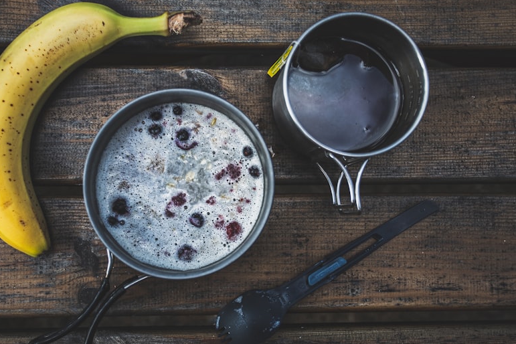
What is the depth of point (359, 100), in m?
0.462
